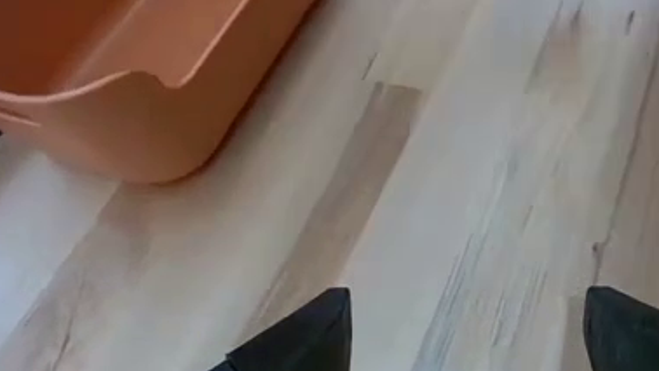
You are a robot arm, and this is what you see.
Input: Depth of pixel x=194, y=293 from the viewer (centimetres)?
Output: ~25.4cm
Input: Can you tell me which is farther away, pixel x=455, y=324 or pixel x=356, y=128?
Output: Pixel x=356, y=128
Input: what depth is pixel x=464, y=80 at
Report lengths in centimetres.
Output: ~27.8cm
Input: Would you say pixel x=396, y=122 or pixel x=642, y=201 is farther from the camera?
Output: Pixel x=396, y=122
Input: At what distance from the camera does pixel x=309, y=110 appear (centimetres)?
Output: ~29.5cm
